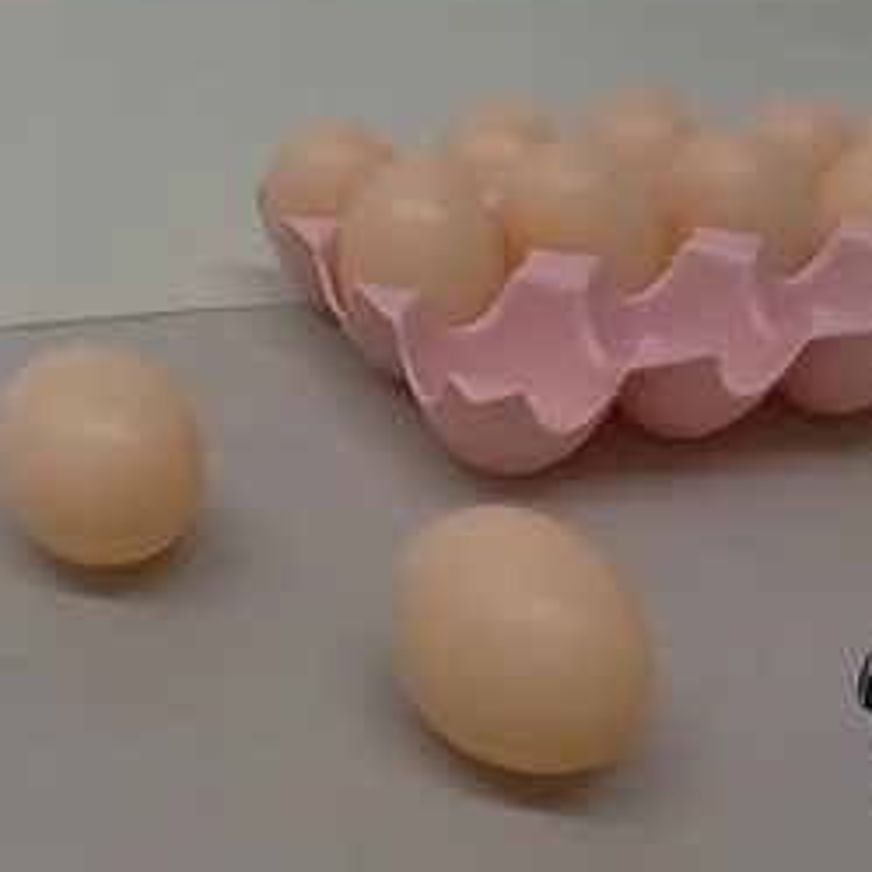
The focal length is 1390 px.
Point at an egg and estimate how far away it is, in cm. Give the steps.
Location: (516, 628)
Edge pixels: (523, 509), (523, 772)
Span in pixels = 772 - 509 = 263 px
Real span ≈ 4.3 cm
Depth = focal length * real span / span in pixels = 1390 * 4.3 / 263 = 22.7 cm
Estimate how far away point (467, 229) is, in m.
0.32
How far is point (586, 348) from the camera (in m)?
0.31
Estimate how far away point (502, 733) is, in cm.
21.5
